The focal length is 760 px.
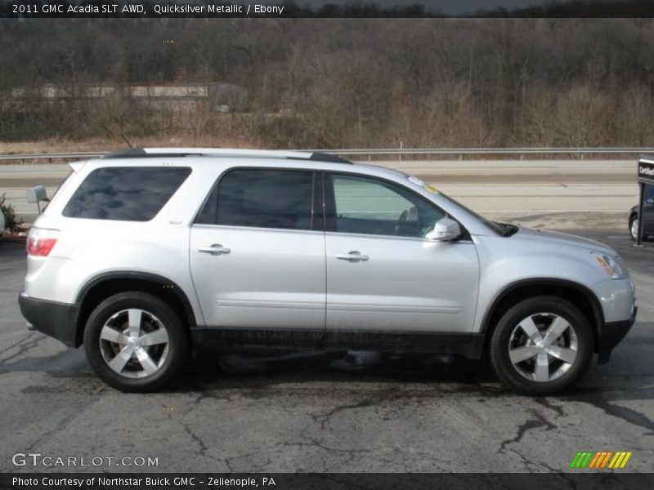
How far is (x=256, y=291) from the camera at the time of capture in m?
5.62

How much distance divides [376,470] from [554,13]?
20738 millimetres

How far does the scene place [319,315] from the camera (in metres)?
5.62

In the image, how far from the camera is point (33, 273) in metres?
5.86

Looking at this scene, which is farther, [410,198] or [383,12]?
[383,12]

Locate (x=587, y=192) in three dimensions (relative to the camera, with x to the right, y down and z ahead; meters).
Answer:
(8.32, -1.68, 24.27)

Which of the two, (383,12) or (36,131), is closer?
(383,12)

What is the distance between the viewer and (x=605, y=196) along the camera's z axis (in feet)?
76.1

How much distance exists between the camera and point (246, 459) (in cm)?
459

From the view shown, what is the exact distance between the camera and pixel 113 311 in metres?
5.70

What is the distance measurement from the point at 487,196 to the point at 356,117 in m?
31.0

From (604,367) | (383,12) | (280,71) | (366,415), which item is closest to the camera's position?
(366,415)

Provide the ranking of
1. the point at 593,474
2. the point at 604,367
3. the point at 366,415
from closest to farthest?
the point at 593,474, the point at 366,415, the point at 604,367

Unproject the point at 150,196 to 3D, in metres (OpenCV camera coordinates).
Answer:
(-1.36, -0.38, 5.87)

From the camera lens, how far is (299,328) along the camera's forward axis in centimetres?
567

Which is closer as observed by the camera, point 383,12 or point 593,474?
point 593,474

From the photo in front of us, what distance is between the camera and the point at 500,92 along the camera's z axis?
56156 millimetres

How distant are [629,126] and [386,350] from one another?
45822mm

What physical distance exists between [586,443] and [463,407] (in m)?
0.95

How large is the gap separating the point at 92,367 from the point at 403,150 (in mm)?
32494

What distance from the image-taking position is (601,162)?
37.0 m

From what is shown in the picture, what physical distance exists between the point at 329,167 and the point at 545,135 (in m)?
43.7

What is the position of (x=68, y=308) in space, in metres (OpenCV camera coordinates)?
(-1.94, 0.48, 5.70)
